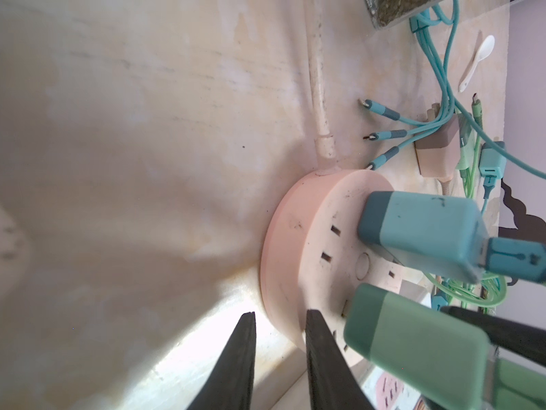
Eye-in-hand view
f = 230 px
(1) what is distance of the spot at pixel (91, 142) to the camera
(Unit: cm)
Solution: 7.5
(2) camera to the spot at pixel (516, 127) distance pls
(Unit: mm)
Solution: 499
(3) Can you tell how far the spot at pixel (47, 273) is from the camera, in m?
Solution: 0.073
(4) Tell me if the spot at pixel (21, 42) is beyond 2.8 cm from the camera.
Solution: yes
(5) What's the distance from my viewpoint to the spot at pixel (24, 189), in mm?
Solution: 68
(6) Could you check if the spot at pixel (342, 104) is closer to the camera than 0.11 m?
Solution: no
